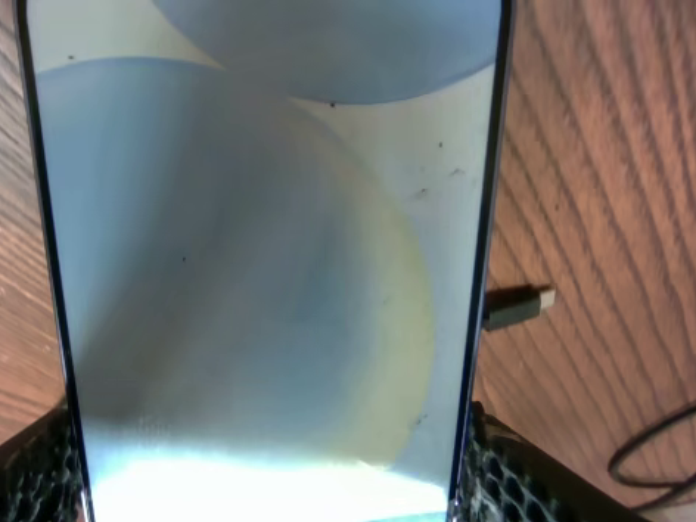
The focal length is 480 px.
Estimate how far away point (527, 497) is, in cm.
7.0
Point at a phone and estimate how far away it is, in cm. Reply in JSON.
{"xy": [266, 133], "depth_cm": 7.2}
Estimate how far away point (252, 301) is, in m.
0.080
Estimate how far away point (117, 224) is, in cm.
7.7
